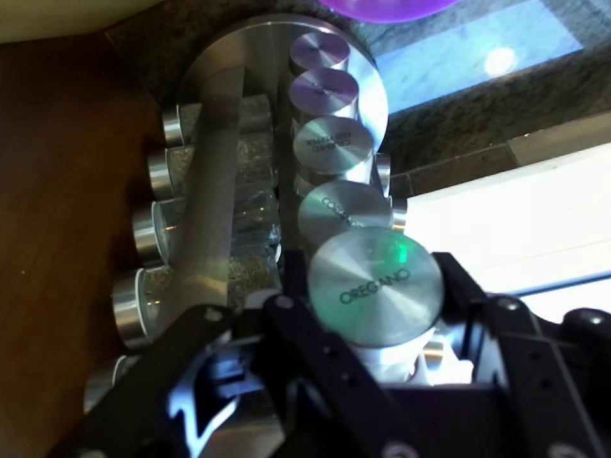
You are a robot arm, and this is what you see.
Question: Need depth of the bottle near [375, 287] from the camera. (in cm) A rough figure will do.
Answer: 15 cm

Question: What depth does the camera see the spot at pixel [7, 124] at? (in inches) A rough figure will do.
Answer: 10 in

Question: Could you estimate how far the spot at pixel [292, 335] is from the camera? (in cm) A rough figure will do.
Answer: 11 cm

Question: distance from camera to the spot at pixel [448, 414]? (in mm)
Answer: 90 mm

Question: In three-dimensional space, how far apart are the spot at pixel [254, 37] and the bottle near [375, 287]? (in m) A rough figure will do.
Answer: 0.29 m

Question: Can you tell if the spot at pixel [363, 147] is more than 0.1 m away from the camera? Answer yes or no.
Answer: yes

